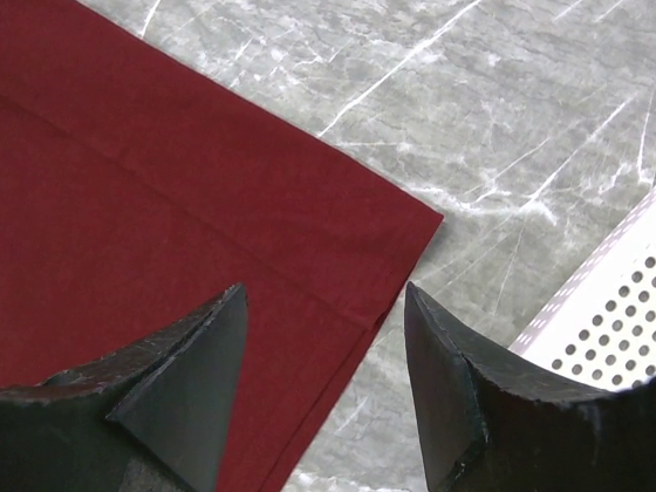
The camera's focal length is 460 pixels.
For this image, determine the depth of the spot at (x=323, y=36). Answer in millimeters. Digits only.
290
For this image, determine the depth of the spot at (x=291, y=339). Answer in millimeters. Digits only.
279
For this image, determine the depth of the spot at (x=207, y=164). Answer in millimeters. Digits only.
283
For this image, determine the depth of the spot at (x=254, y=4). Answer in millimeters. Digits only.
292
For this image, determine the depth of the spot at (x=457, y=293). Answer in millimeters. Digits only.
278
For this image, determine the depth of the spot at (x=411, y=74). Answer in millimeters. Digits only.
286
